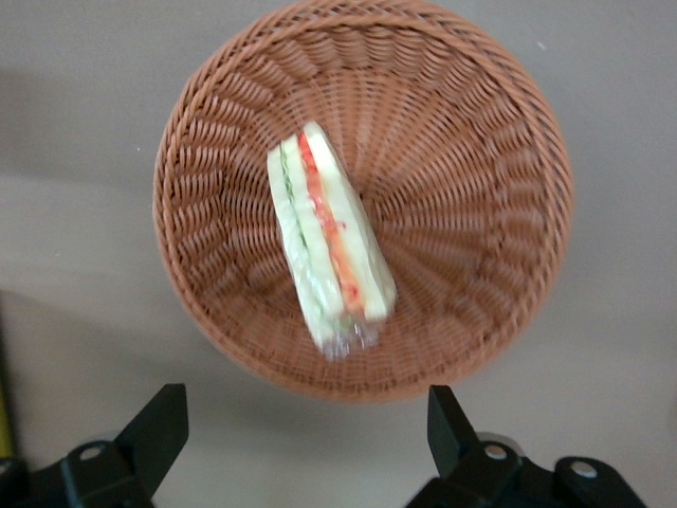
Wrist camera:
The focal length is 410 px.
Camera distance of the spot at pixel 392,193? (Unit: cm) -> 32
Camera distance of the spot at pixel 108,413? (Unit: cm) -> 43
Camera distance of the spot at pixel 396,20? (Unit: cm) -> 24
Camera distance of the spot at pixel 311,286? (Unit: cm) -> 24
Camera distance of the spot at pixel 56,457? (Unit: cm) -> 45
